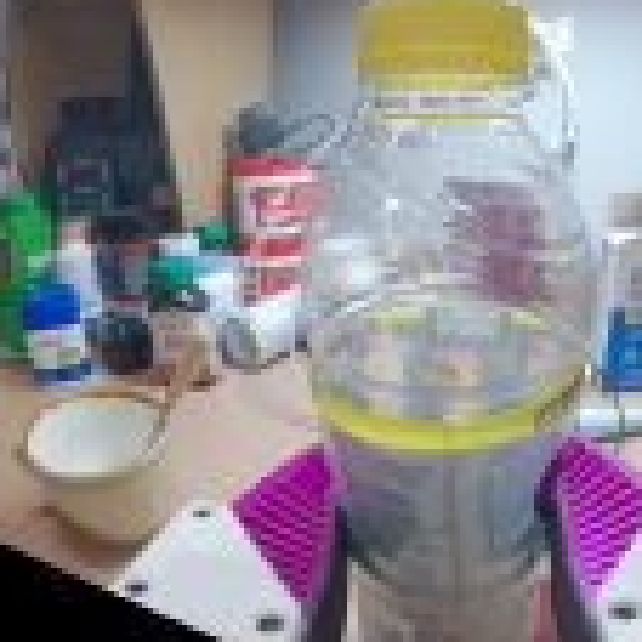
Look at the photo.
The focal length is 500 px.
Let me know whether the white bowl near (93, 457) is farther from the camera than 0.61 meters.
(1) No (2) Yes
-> 1
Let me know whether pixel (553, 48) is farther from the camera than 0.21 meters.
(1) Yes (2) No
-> 1
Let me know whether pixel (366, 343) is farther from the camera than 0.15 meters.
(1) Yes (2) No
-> 2
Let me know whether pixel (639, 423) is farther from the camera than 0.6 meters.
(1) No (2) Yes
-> 1
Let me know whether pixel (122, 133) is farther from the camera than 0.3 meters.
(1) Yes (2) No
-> 1
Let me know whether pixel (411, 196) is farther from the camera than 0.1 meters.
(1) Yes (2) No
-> 2
